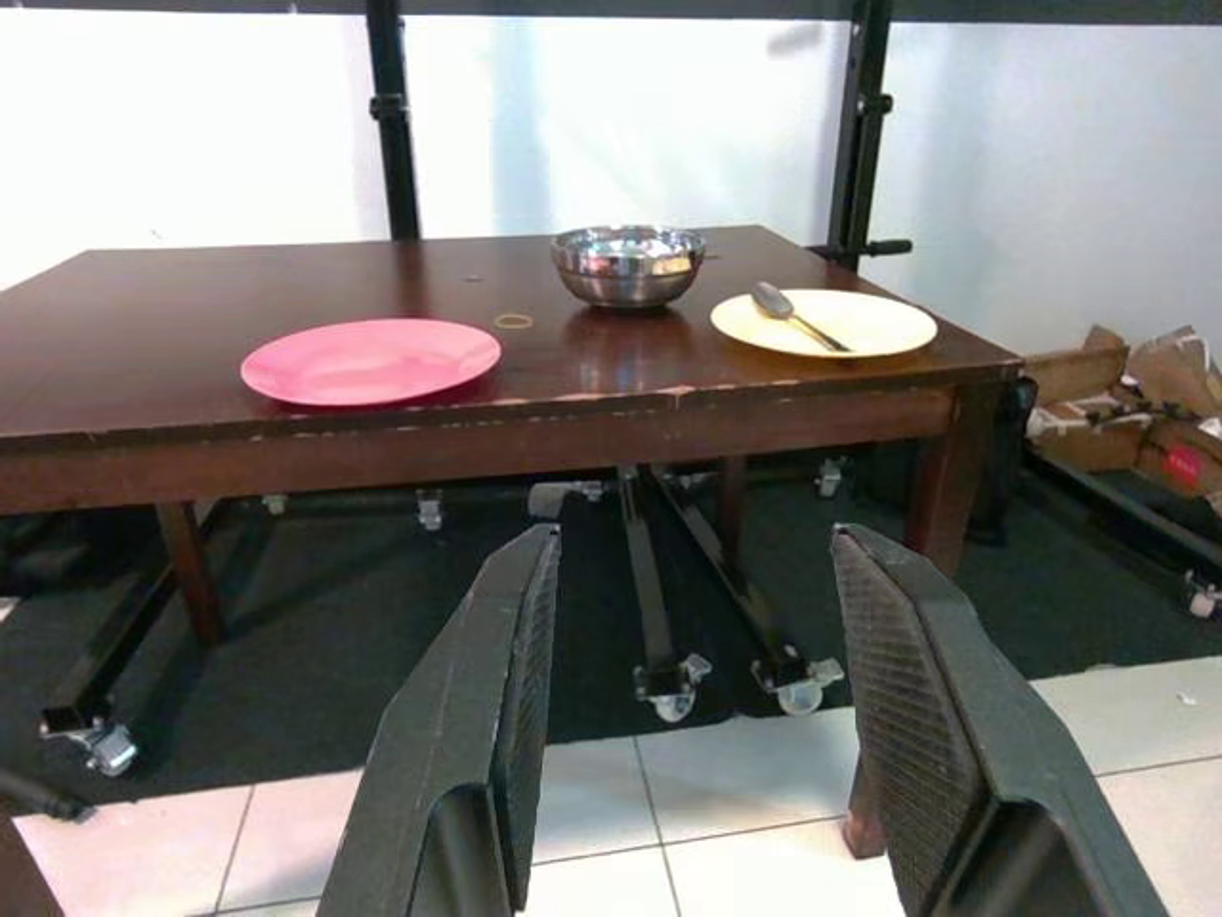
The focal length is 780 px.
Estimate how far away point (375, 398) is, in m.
0.559
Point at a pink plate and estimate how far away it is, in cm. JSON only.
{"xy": [379, 362], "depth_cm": 64.9}
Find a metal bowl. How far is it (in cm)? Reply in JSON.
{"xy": [613, 266], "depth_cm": 75.0}
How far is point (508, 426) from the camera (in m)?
0.583
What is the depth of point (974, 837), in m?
0.068
